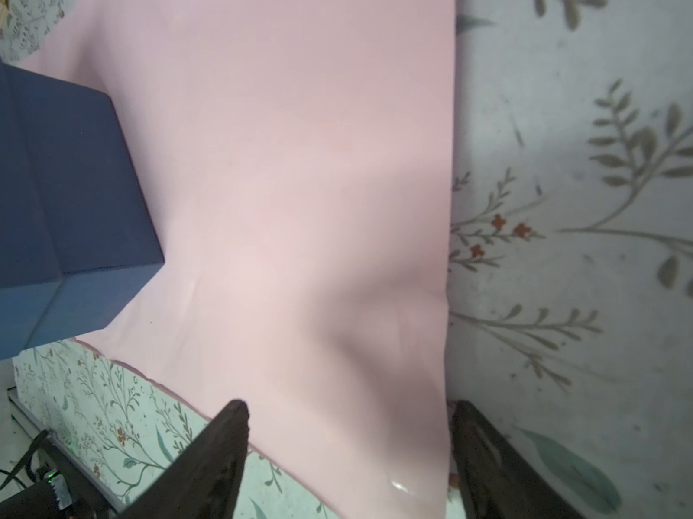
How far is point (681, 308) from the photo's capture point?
67 millimetres

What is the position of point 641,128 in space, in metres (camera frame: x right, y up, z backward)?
(0.070, 0.029, -0.067)

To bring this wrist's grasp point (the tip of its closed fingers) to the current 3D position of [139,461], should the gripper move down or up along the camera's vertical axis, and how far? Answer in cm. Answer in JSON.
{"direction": "down", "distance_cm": 10.8}

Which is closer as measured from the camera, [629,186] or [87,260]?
[629,186]

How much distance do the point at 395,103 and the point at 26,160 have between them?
0.599 ft

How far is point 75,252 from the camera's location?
148mm

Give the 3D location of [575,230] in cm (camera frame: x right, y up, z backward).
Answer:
(6.1, 0.7, -7.6)

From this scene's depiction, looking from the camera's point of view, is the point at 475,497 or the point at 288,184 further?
the point at 288,184

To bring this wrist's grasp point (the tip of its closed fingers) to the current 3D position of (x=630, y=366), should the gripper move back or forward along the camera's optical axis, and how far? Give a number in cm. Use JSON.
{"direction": "back", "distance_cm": 2.3}

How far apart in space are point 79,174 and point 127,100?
0.177 ft

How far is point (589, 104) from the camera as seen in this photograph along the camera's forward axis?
0.233 feet

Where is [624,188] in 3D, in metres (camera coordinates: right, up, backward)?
(0.068, 0.016, -0.070)

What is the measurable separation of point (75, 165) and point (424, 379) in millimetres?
205

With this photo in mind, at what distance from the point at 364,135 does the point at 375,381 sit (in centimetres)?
8.5

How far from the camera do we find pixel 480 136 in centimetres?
8.5

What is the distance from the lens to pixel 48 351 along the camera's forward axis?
14.11 inches

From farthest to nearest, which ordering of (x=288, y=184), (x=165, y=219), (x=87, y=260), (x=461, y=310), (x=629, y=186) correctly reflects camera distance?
1. (x=165, y=219)
2. (x=87, y=260)
3. (x=288, y=184)
4. (x=461, y=310)
5. (x=629, y=186)

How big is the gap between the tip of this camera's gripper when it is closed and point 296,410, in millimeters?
51

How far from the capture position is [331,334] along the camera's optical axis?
0.388ft

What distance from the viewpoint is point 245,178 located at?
12.6 cm

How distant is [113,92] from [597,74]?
0.253 meters

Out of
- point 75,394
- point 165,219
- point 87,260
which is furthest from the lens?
point 75,394

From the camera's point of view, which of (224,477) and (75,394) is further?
(75,394)

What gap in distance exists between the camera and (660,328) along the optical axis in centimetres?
6.9

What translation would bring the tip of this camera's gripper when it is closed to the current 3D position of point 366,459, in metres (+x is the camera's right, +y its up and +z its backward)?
(0.008, -0.028, -0.024)

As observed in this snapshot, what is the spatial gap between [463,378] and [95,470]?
1.317 feet

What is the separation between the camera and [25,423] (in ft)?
1.537
